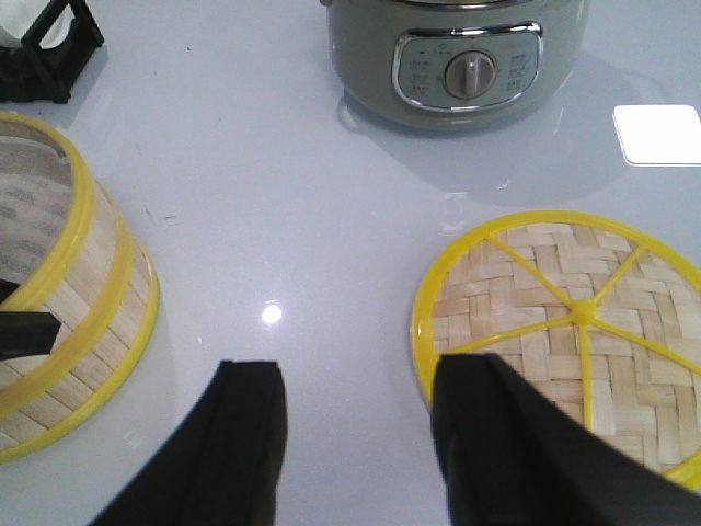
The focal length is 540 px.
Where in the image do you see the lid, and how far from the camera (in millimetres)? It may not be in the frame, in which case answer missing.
<570, 330>, 355mm

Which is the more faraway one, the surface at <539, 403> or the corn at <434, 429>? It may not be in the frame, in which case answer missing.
missing

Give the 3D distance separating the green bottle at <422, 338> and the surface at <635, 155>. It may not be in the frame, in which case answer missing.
missing

